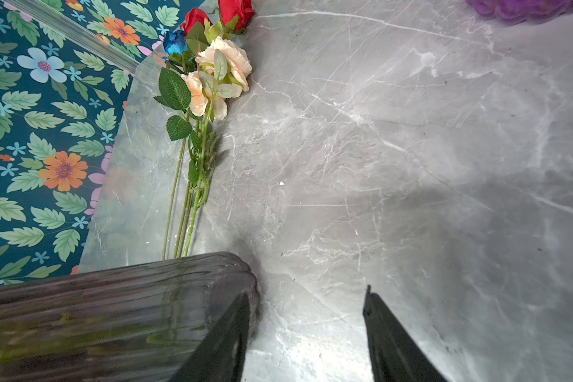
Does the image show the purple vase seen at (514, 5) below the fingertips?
no
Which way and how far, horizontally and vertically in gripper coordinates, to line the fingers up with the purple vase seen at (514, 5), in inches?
5.8 to the right, 4.7 up
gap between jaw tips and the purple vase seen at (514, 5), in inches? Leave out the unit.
8.9
